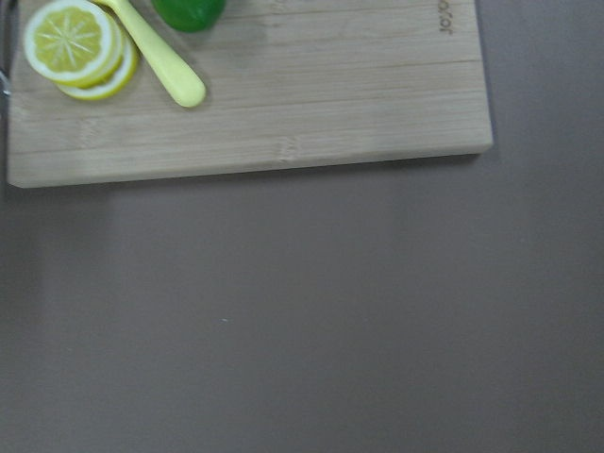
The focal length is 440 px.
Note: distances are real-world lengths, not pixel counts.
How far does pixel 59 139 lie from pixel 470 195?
0.947 feet

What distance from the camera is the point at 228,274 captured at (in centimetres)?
30.5

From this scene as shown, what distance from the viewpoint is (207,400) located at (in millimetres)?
294

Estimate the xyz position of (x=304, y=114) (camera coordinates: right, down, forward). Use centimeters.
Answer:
(0.1, -8.0, 30.7)

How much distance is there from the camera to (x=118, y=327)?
0.975 feet

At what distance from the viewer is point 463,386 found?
30.2 cm

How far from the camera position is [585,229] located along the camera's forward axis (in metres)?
0.319

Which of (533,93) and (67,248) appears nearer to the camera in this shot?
(67,248)

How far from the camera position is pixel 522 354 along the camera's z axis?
0.306 metres

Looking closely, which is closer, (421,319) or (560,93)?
(421,319)

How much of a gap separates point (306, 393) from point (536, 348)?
164 mm

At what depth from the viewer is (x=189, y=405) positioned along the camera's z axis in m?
0.293

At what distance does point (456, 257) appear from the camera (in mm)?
313

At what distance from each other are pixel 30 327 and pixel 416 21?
1.130 feet

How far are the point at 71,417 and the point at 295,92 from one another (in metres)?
0.267

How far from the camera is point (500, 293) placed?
1.021 ft

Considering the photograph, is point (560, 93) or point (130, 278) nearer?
point (130, 278)

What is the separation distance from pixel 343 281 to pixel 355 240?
3.0 centimetres

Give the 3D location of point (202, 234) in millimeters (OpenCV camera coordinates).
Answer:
(-70, 4, 307)

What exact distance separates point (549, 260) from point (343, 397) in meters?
0.176

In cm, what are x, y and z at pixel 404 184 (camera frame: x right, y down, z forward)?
(7.4, -3.2, 31.7)
